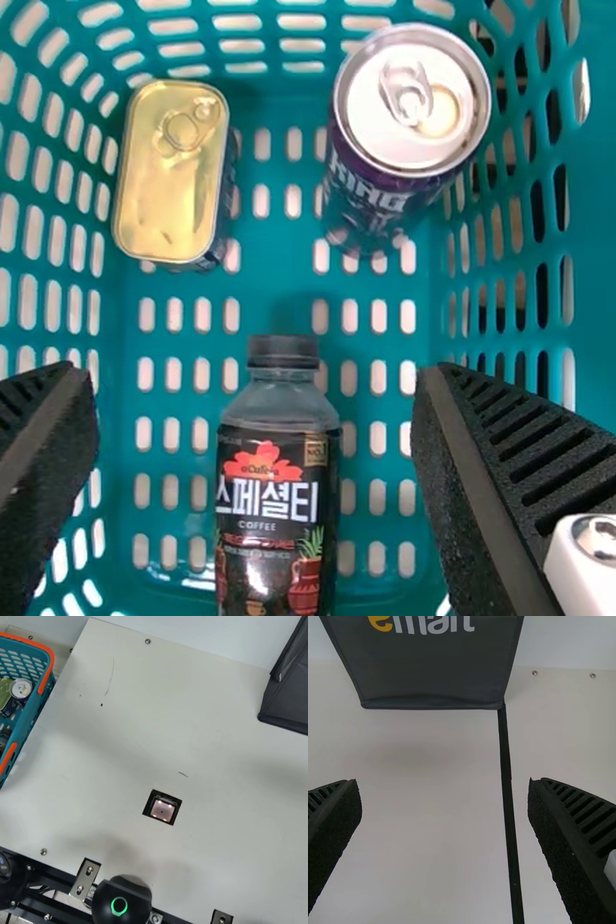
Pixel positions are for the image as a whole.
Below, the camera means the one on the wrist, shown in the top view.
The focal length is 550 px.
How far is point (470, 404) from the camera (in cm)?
10.4
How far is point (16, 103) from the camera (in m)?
0.253
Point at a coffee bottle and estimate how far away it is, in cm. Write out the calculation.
Position in the image: (275, 542)
Endpoints: (215, 498), (336, 501)
Apparent size = √((336 - 215)² + (501 - 498)²) = 121 px
True size ≈ 6.2 cm
Distance = focal length × true size / apparent size = 550 × 6.2 / 121 = 28.2 cm
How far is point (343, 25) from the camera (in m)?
0.288
